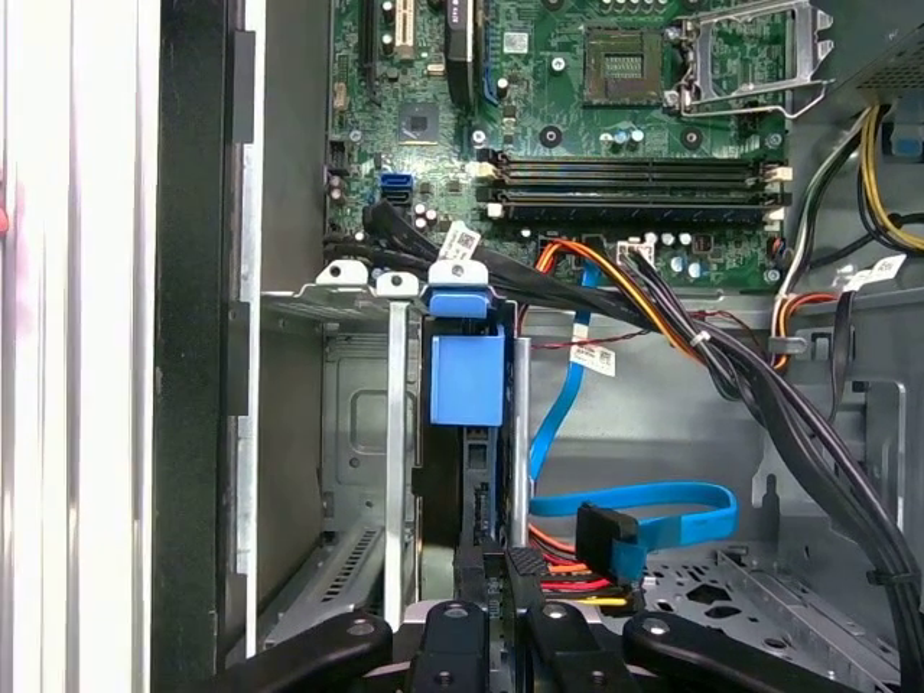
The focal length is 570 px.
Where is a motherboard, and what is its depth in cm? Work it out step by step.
Location: (530, 121)
Endpoints: (330, 134), (786, 146)
Span in pixels = √((786 - 330)² + (146 - 134)²) = 456 px
True span ≈ 24.6 cm
Depth = focal length · true span / span in pixels = 570 · 24.6 / 456 = 30.8 cm
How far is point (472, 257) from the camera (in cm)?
24.2
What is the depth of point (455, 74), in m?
0.257
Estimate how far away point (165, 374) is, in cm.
15.5
